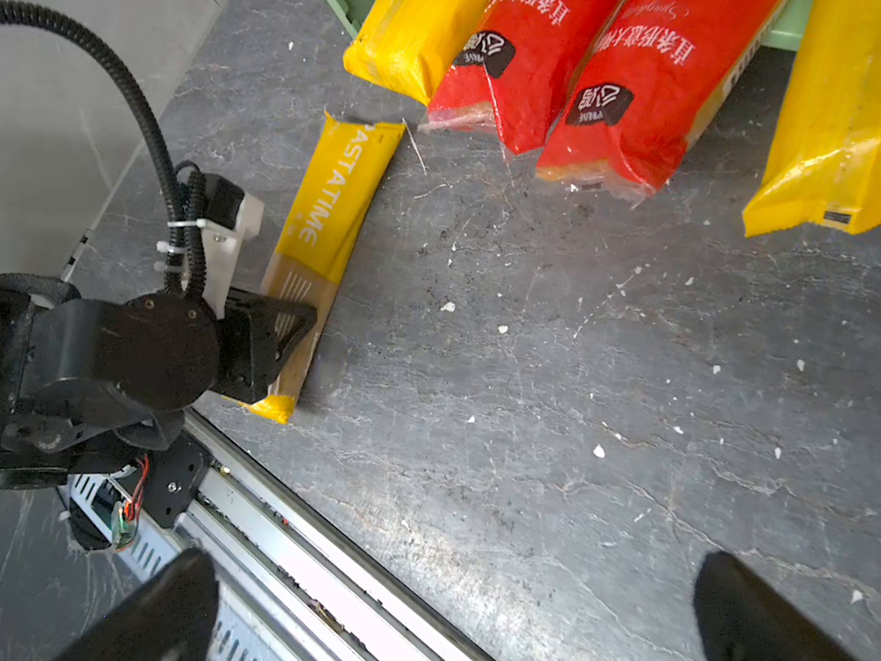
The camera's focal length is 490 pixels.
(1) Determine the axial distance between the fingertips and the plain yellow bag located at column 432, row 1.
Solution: The approach depth from the fingertips to the plain yellow bag located at column 432, row 1 is about 29.1 centimeters.
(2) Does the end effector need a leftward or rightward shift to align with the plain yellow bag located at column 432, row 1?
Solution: For alignment with the plain yellow bag located at column 432, row 1, the direction of travel is left.
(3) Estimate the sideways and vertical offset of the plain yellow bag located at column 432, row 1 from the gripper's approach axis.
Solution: The in-plane displacement from the gripper axis to the plain yellow bag located at column 432, row 1 amounts to 2.2 centimeters left and 10.1 centimeters up.
